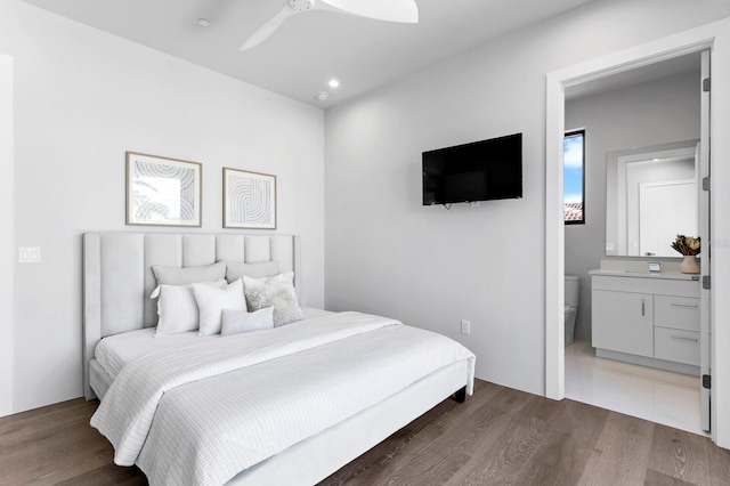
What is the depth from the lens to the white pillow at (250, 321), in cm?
262.9
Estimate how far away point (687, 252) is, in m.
3.361
